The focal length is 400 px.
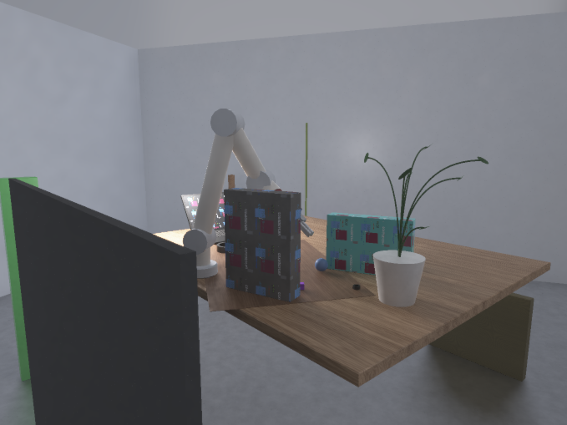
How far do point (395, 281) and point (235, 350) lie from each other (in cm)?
185.4

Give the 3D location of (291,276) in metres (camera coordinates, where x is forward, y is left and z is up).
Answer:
(1.032, -0.022, -0.168)

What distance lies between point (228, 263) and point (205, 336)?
1.836m

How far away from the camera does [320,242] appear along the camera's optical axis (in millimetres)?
1689

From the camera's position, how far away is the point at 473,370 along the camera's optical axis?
2.350 meters

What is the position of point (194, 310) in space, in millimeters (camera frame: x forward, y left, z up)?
(463, 103, -114)

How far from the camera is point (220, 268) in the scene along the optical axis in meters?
1.327

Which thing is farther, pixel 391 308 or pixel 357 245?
pixel 357 245

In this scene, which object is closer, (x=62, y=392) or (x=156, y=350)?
(x=156, y=350)

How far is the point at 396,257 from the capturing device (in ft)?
3.368

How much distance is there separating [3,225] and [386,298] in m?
2.064

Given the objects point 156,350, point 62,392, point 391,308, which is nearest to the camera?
point 156,350

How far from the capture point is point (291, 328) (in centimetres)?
89.0

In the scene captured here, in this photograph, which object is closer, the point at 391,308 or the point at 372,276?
the point at 391,308

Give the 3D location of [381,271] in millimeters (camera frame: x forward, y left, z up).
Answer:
(1010, -249, -152)

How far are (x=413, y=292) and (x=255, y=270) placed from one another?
1.361ft

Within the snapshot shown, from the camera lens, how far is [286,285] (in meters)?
1.036

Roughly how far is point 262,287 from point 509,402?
175.9cm

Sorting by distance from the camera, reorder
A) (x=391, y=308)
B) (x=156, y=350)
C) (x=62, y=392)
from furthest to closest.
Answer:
(x=62, y=392) > (x=391, y=308) > (x=156, y=350)

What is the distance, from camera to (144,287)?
0.535 meters

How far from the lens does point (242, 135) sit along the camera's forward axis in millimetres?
1182

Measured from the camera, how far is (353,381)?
72.5 centimetres

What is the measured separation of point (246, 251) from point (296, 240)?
14.8 cm
